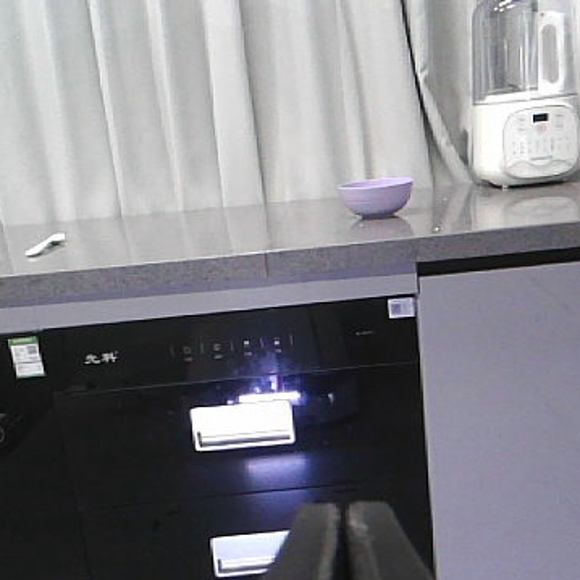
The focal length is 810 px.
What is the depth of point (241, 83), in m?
1.744
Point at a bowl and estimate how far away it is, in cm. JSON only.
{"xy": [375, 197], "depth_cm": 138.9}
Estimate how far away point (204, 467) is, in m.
1.346
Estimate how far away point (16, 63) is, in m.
1.763
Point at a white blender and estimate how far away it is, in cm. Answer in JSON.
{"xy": [524, 73], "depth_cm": 166.4}
